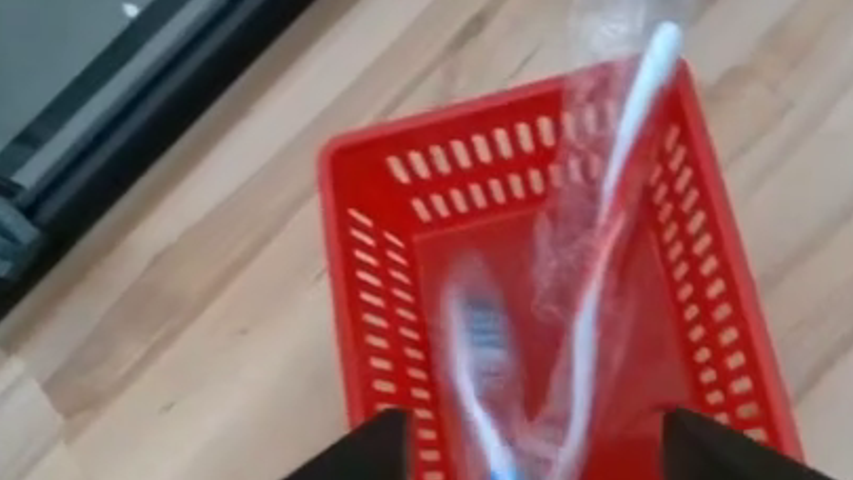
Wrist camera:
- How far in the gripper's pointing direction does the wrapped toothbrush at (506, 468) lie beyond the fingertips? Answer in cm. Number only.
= 6.4
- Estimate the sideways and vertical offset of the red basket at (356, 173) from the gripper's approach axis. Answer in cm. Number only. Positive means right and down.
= (-4.9, -2.7)
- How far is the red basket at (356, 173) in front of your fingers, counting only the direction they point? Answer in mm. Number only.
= 121
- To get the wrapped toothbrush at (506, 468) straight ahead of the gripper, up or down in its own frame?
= down
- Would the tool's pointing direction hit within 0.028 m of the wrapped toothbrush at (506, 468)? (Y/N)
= N
